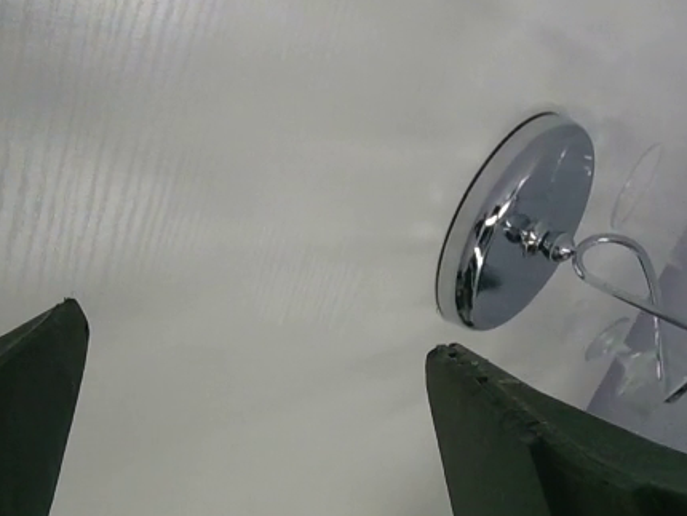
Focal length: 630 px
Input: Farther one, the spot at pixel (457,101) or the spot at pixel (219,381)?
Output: spot at pixel (457,101)
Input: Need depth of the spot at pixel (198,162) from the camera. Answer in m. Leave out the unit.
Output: 0.213
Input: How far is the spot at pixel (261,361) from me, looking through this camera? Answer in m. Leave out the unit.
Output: 0.291
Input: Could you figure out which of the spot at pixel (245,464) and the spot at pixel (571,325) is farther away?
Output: spot at pixel (571,325)
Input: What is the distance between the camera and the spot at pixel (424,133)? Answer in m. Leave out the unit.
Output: 0.308
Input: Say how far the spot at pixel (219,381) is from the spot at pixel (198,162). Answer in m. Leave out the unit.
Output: 0.107
